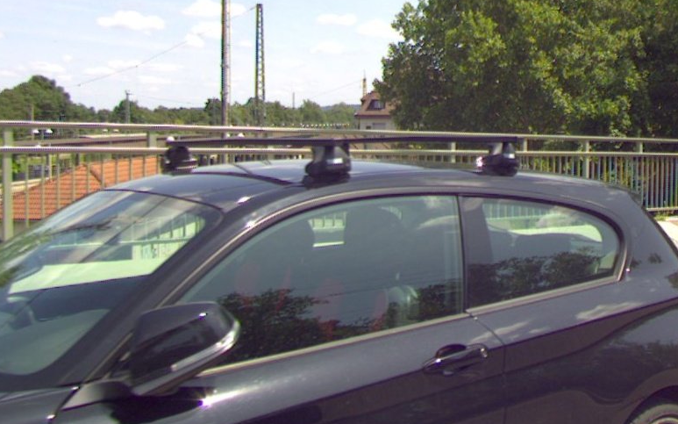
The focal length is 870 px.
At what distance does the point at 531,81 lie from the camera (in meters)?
48.0

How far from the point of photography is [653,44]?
23012 mm

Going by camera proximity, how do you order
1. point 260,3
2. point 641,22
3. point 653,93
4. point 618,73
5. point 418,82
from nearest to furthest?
point 618,73 → point 653,93 → point 641,22 → point 418,82 → point 260,3

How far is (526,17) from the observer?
46.4m

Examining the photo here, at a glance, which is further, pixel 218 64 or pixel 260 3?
pixel 260 3

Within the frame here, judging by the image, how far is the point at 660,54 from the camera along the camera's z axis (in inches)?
900

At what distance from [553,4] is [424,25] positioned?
40.5ft

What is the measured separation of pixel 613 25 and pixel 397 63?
30.0 metres

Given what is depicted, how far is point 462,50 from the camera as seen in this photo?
161 feet

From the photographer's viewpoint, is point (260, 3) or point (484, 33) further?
point (260, 3)

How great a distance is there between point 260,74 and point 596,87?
46.5m

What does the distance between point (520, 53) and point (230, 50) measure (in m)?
18.7

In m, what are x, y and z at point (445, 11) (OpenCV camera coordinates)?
(7.05, -12.60, 56.01)

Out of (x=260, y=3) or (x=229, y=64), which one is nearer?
(x=229, y=64)

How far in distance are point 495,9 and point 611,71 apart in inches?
1081

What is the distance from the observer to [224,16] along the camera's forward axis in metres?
56.1

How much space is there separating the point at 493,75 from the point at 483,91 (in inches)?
94.2

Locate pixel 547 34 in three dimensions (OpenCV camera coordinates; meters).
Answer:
(11.64, -9.46, 46.85)

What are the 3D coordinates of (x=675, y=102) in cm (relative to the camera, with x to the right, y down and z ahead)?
(911, -285, 2258)

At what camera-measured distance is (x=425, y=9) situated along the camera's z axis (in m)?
51.3

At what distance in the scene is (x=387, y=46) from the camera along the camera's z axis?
180ft

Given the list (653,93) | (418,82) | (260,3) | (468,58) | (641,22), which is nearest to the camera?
(653,93)

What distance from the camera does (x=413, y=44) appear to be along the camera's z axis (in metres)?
54.5
